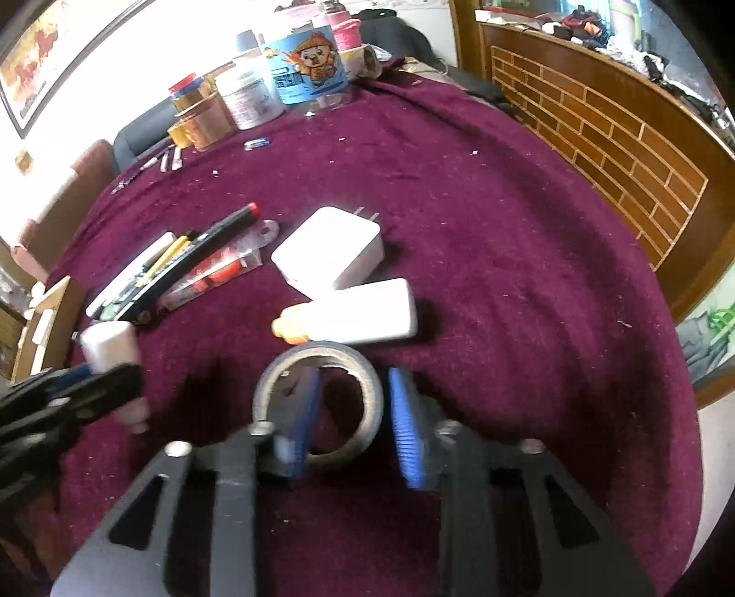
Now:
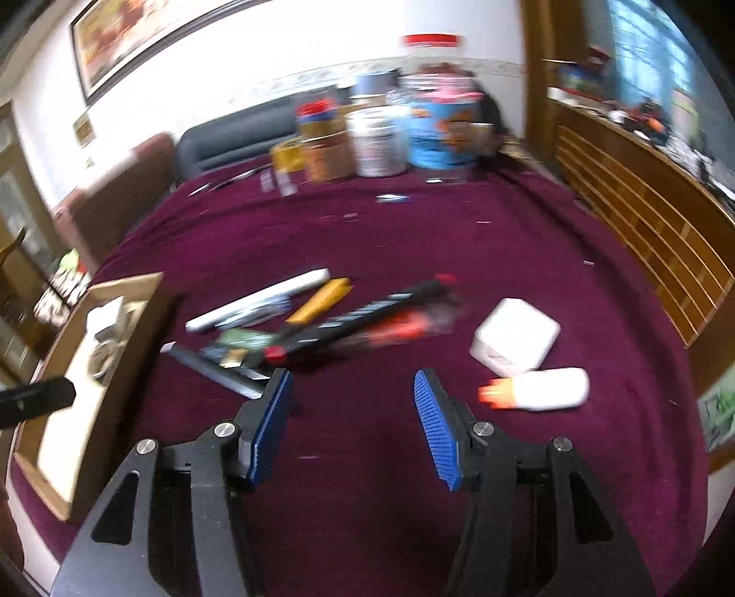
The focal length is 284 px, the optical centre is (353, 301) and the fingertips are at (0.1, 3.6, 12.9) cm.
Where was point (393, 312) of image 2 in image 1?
[201, 254]
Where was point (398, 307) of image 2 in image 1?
[204, 249]
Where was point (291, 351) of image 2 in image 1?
[126, 312]
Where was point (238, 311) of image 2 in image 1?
[115, 289]
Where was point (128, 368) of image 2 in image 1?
[53, 364]
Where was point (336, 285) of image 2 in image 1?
[177, 244]
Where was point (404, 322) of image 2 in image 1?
[216, 262]
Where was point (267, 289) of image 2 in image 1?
[132, 263]
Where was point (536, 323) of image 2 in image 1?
[350, 229]
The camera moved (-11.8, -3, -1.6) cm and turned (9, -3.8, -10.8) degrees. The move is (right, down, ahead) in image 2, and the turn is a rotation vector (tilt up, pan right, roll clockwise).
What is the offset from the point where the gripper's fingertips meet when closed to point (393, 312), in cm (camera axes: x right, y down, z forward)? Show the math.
In image 1: (201, 254)
Lens distortion: too large to triangulate
Depth ≈ 20.1 cm
Right of the camera = (x - centre x) × depth / focal length = (393 - 353) × 20.1 / 284 = 2.8 cm
Down from the camera = (y - centre y) × depth / focal length = (312 - 301) × 20.1 / 284 = 0.8 cm
From the fingertips = (right, down, depth) - fingertips = (2.8, 0.8, 20.1) - (0.1, 3.6, 12.9) = (2.7, -2.8, 7.2) cm
Would the fingertips close on that exact spot? no
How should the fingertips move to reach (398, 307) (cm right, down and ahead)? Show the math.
In image 1: (204, 249)
Lens distortion: too large to triangulate
Depth ≈ 20.1 cm
Right of the camera = (x - centre x) × depth / focal length = (398 - 353) × 20.1 / 284 = 3.2 cm
Down from the camera = (y - centre y) × depth / focal length = (307 - 301) × 20.1 / 284 = 0.4 cm
From the fingertips = (right, down, depth) - fingertips = (3.2, 0.4, 20.1) - (0.1, 3.6, 12.9) = (3.1, -3.2, 7.2) cm
Would the fingertips close on that exact spot? no
